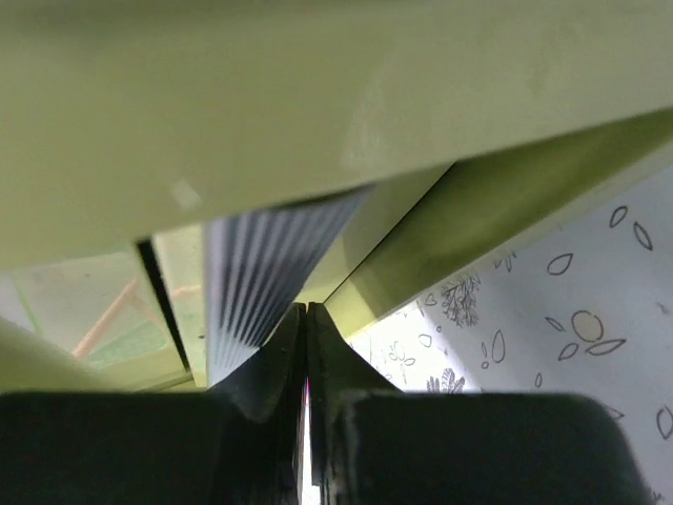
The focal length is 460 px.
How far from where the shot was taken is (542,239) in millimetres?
104

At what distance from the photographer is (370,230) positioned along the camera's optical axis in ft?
0.447

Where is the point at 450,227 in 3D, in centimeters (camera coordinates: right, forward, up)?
(2.8, 11.4, 0.6)

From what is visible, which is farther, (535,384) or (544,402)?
(535,384)

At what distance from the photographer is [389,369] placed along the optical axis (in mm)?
201

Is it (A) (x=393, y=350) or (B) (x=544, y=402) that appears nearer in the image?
(B) (x=544, y=402)

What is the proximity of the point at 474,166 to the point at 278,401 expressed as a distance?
0.214ft

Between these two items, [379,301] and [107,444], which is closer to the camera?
[107,444]

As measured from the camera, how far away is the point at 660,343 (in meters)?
0.086

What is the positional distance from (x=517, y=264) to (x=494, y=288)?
0.013m

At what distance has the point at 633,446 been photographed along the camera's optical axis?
0.319 ft

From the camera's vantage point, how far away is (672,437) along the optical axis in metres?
0.089

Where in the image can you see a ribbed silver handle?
[265, 263]

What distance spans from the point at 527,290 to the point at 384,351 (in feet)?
0.319

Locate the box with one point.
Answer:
[176, 105]

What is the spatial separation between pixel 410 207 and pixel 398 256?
0.017 metres

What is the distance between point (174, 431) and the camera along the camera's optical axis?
0.103ft

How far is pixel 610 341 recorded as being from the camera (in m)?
0.096

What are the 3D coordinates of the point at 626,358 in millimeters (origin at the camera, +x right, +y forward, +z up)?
(58, 93, -21)
